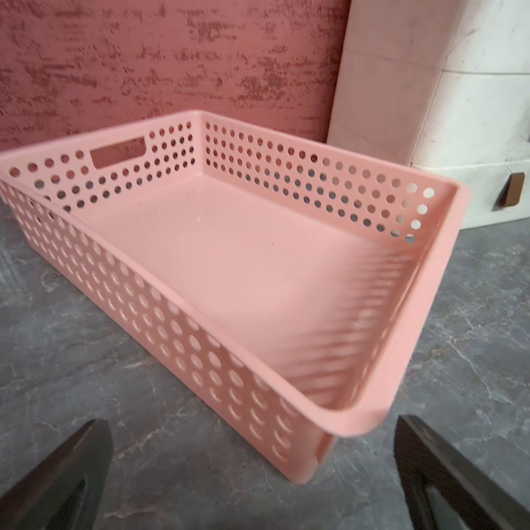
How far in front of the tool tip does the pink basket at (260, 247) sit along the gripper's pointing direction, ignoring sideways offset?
22.1 cm
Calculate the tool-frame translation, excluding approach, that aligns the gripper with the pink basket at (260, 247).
Right by 0.7 cm, down by 3.9 cm
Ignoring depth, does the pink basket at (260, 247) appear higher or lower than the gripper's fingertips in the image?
Higher
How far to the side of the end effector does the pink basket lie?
Right by 0.7 cm
